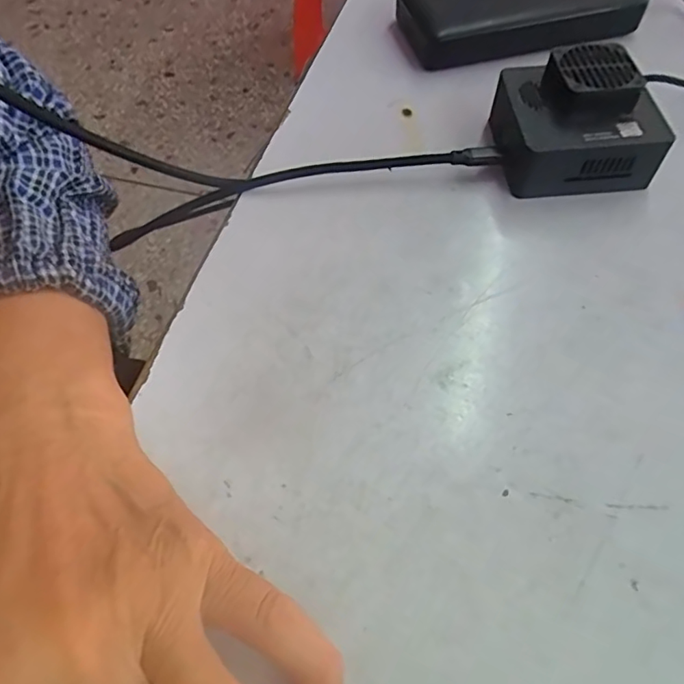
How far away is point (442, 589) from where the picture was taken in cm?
19.8

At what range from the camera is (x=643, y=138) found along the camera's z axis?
27.4 centimetres

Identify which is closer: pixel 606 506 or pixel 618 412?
pixel 606 506

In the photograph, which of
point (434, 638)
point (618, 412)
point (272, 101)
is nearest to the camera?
point (434, 638)

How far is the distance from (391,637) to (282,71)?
1.726 m

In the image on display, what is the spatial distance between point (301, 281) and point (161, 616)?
0.532 ft

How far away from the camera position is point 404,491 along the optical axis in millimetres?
216

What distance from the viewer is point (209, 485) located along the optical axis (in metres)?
0.222

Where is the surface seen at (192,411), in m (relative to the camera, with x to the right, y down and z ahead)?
(-0.066, 0.031, 0.239)

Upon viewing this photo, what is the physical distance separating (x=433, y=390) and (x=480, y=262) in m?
0.079

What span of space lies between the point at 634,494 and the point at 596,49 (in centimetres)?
23.4

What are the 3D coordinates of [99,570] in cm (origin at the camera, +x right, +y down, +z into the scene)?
(-7.3, 6.9, 16.4)

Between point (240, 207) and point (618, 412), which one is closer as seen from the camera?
point (618, 412)

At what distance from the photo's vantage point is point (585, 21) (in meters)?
0.368

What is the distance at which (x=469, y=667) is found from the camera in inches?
7.31

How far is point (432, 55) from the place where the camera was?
13.49 inches

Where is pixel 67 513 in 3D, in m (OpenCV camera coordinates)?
(-0.088, 0.055, 0.174)

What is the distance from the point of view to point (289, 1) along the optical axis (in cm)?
192.5

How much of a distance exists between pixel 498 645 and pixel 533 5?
1.258 ft

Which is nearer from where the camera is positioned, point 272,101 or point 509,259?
point 509,259

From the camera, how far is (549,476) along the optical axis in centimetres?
21.8

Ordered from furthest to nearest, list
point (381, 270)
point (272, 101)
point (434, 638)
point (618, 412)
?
point (272, 101)
point (381, 270)
point (618, 412)
point (434, 638)

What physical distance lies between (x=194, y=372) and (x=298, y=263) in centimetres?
7.7
